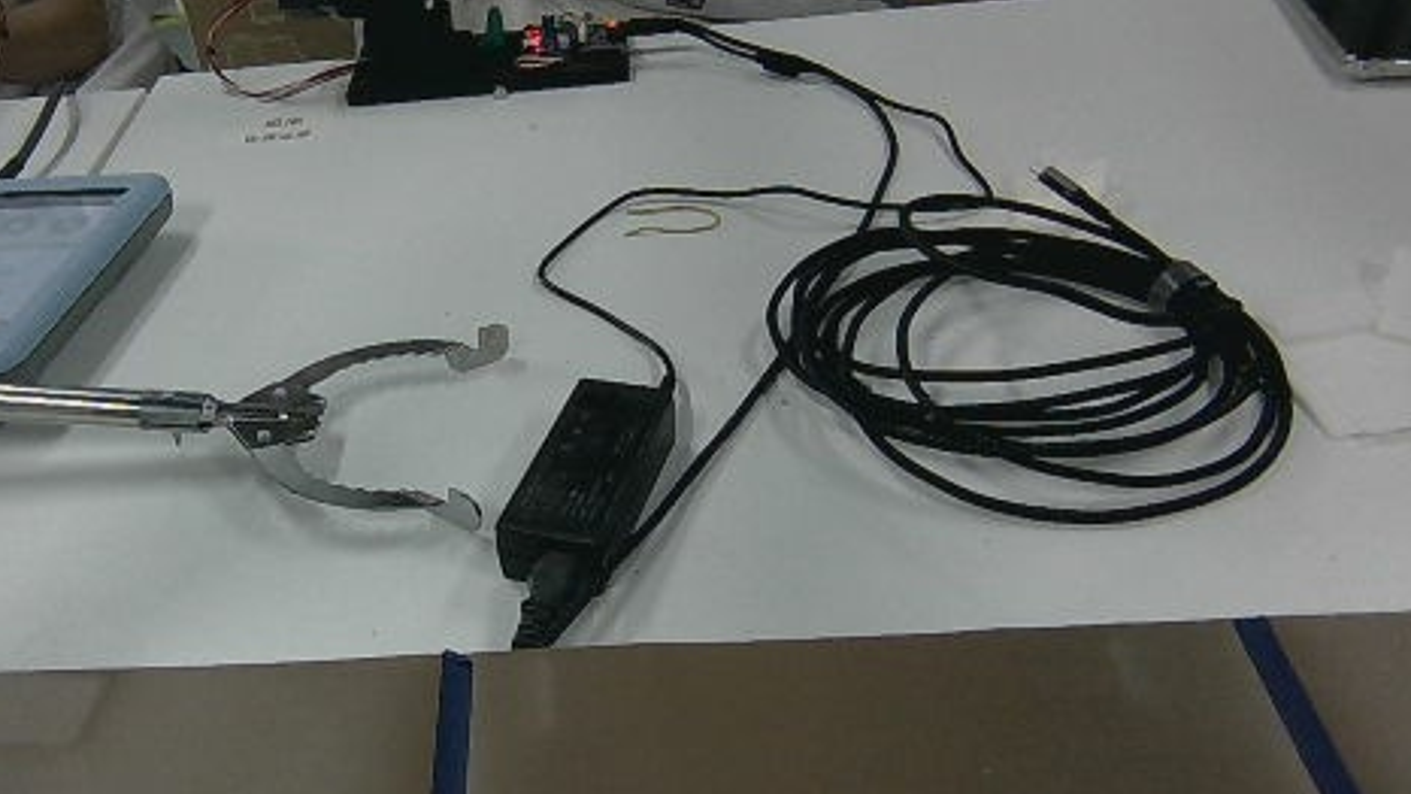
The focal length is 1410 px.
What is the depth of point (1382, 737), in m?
0.379
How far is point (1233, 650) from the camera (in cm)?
40.9
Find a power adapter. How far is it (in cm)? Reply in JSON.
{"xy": [573, 507], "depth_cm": 56.5}
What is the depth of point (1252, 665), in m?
0.404
